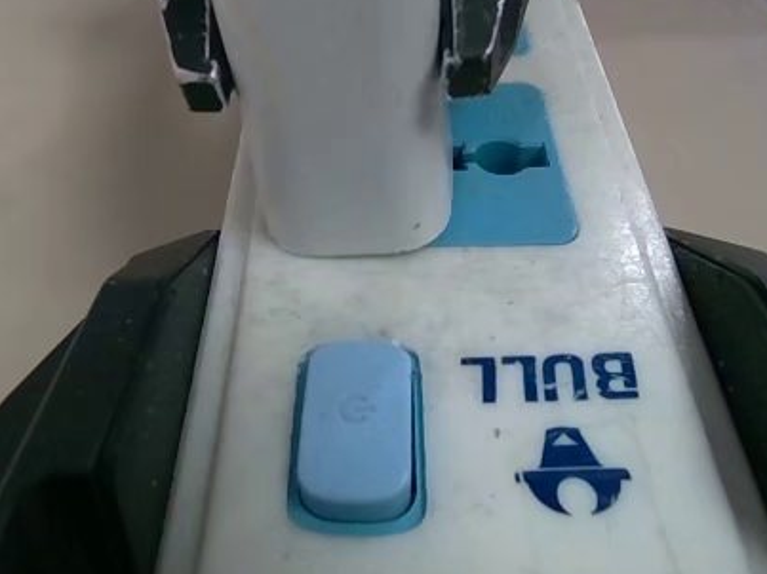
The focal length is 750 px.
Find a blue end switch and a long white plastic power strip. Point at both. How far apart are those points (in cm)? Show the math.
Blue end switch: pixel (356, 434), depth ≈ 7.2 cm
Long white plastic power strip: pixel (590, 316), depth ≈ 8.3 cm
Gap in the image plane ≈ 2.8 cm
Depth gap = 8.3 - 7.2 = 1.1 cm
Distance = √(gap in the image plane² + depth gap²) = √(2.8² + 1.1²) = 3.0 cm
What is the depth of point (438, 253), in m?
0.09
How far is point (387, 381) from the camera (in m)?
0.07
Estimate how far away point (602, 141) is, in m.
0.10
